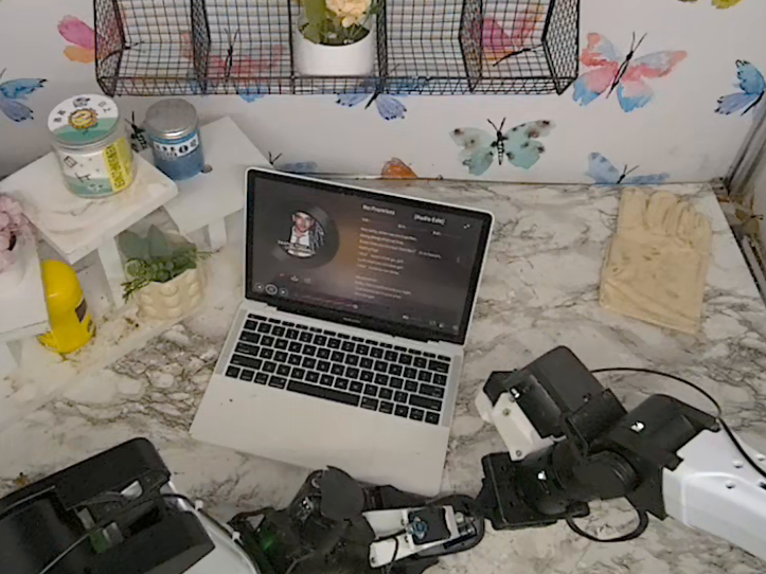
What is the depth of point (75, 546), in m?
0.497
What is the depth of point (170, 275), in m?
0.992
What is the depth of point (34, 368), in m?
1.011
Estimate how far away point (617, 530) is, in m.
0.894
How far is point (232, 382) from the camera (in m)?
1.010
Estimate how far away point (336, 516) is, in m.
0.707
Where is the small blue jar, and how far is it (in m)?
(176, 132), 0.971 m
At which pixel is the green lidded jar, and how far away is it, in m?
(96, 155), 0.855 m
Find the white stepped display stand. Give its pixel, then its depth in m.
(130, 237), 1.010 m
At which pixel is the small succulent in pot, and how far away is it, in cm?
(164, 284), 99.0 cm
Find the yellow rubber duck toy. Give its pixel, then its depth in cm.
(66, 333), 98.2 cm
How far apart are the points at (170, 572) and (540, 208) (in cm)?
87.6
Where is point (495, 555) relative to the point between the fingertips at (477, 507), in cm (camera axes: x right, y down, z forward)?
3.0, 6.9, 5.2
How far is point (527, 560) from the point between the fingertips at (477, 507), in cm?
11.0
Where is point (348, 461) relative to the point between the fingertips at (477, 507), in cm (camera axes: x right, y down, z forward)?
-12.8, -1.2, 14.4
